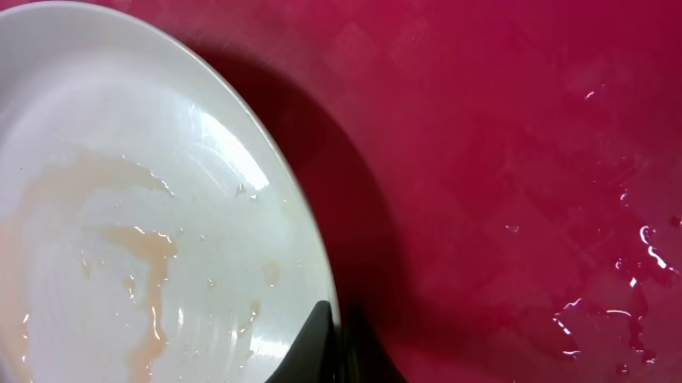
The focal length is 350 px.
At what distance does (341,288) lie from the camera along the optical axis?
0.099 meters

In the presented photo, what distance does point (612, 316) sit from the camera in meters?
0.081

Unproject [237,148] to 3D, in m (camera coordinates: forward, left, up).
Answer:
(0.105, 0.031, 0.013)

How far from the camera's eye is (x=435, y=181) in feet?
0.293

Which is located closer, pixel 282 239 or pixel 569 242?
pixel 569 242

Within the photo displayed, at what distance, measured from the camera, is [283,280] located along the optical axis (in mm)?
105

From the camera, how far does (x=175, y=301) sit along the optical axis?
120 mm

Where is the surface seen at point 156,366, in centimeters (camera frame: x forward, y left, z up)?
(12.4, 6.6, -6.4)

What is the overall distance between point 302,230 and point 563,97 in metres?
0.074

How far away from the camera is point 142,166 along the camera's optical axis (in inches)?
4.65

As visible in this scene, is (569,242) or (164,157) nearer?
(569,242)

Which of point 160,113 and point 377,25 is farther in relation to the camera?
point 160,113

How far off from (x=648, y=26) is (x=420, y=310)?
0.083m

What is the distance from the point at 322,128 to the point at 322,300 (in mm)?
47

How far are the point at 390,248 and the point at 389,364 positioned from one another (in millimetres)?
37

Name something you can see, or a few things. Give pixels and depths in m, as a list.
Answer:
- red tray [512, 160]: 0.084 m
- white plate [117, 234]: 0.125 m

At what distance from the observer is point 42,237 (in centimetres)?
13.9

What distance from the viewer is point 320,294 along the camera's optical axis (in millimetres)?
100
